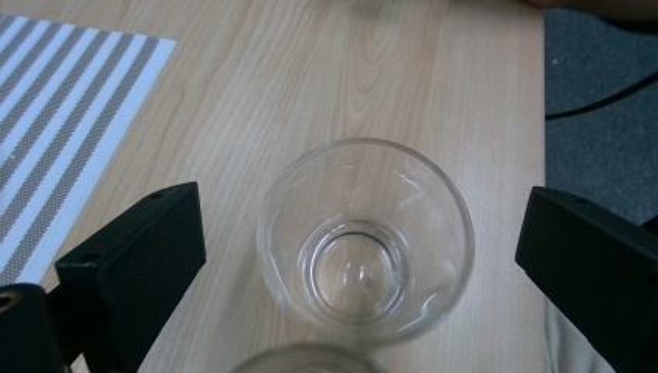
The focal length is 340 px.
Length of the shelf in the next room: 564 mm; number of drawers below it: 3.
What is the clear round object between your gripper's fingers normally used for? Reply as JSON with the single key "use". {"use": "holding drinks"}
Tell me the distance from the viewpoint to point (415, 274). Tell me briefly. It's about 19.2 cm away.
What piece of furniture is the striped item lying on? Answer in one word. Table
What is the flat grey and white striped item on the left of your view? It looks like a striped placemat.
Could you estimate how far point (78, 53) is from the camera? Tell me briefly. It's about 27.2 cm away.
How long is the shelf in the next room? The shelf in the next room is 564 mm long.
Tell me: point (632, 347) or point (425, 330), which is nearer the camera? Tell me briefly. Closer: point (632, 347)
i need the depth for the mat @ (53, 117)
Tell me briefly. 24.6 cm, roughly.
